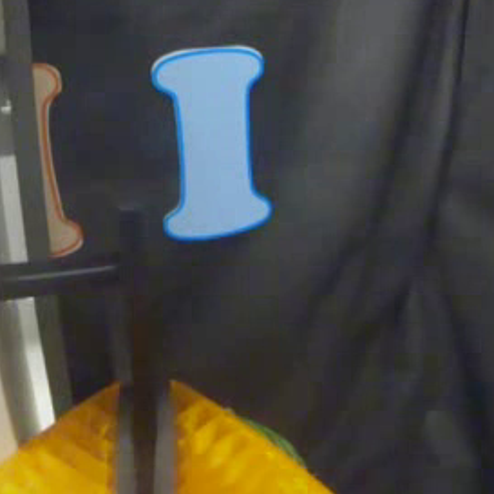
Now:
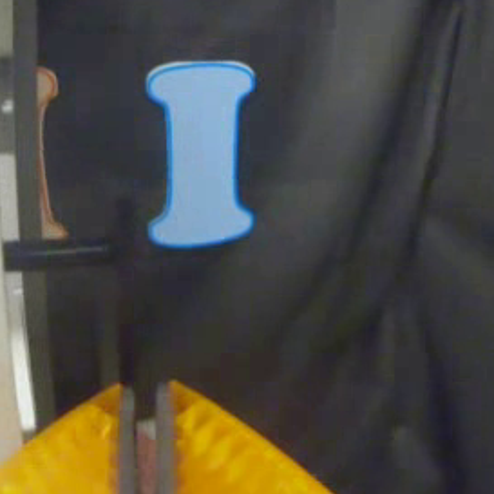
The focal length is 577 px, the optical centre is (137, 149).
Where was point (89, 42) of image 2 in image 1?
[91, 35]
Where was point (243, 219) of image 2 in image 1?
[260, 207]
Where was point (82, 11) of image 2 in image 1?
[80, 4]
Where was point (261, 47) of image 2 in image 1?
[267, 30]
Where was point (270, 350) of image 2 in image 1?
[296, 338]
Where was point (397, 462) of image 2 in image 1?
[430, 446]
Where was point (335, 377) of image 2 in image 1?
[363, 361]
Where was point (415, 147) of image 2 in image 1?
[430, 125]
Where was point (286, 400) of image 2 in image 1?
[315, 388]
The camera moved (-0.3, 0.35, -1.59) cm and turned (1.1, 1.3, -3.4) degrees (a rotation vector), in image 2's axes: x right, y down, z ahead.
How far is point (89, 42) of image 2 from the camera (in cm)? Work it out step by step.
In image 1: (91, 35)
Lens distortion: too large to triangulate
Depth ≈ 79.5 cm
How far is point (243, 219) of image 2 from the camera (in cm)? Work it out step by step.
In image 1: (260, 207)
Lens distortion: too large to triangulate
Depth ≈ 84.5 cm
